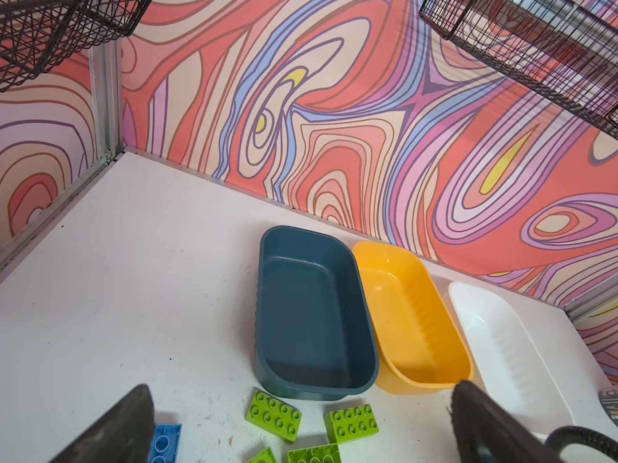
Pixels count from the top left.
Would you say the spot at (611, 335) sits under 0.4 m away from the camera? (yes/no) No.
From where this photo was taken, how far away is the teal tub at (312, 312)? 0.476 m.
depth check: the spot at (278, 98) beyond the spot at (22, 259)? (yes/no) Yes.
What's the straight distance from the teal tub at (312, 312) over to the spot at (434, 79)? 0.425 m.
